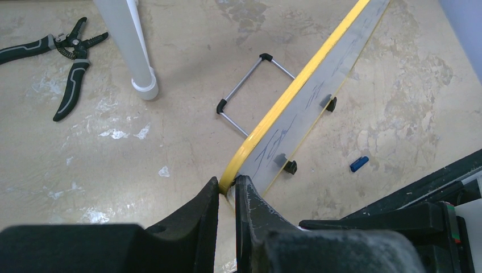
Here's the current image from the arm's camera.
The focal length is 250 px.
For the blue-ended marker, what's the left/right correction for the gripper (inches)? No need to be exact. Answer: Right 9 in.
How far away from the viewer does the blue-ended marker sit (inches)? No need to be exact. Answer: 18 in.
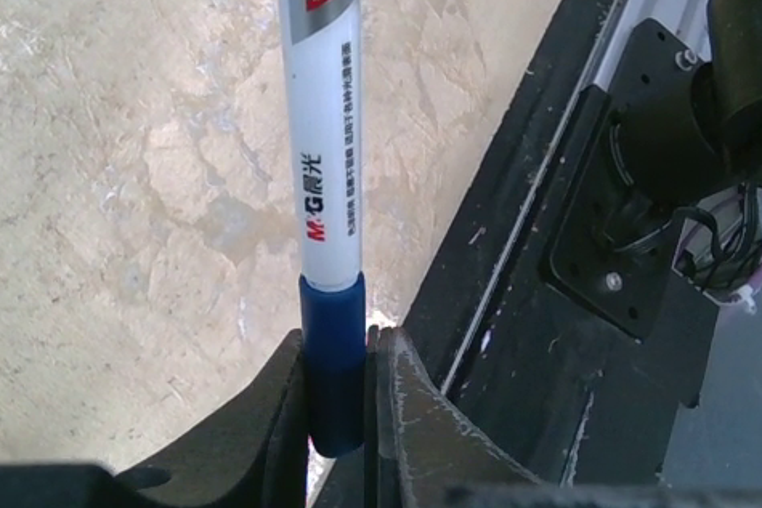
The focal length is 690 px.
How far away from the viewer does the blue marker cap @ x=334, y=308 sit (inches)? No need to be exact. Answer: 5 in.
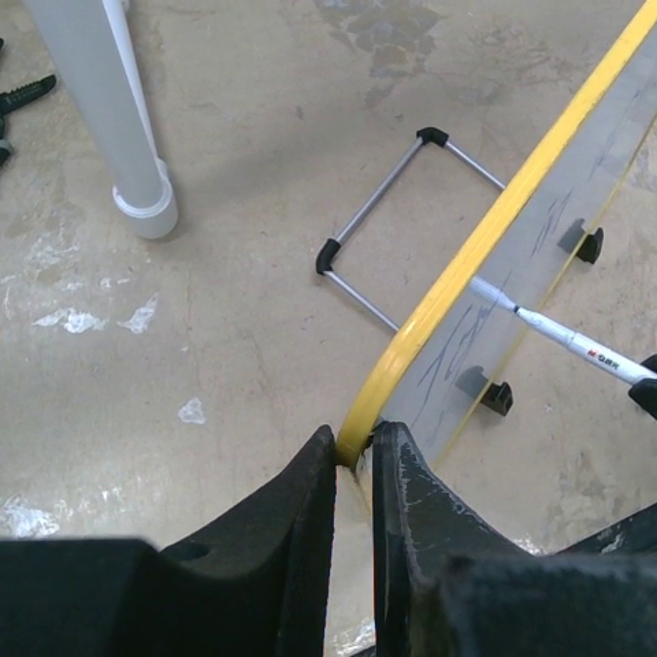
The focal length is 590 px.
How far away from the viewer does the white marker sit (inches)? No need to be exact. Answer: 11 in.
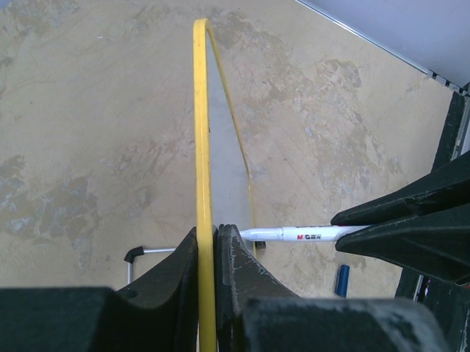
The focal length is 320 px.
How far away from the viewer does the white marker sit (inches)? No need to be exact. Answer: 7 in.
